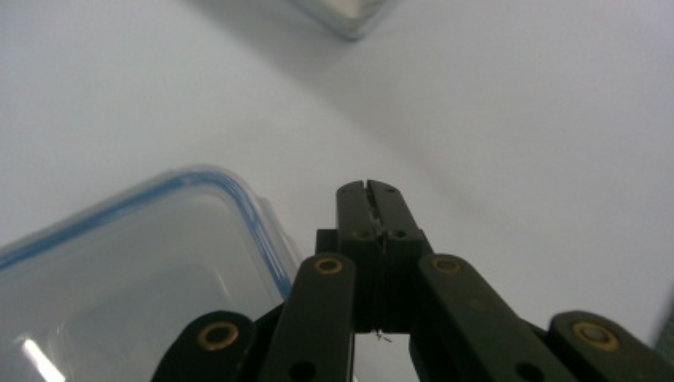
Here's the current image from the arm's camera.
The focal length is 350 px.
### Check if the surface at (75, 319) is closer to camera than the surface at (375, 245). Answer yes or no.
no

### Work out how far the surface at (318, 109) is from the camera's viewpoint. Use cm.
18.8 centimetres

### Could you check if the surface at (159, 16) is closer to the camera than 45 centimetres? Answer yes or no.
yes

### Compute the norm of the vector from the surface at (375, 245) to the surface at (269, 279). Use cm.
10.1 centimetres

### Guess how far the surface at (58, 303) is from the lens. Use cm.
16.0 centimetres

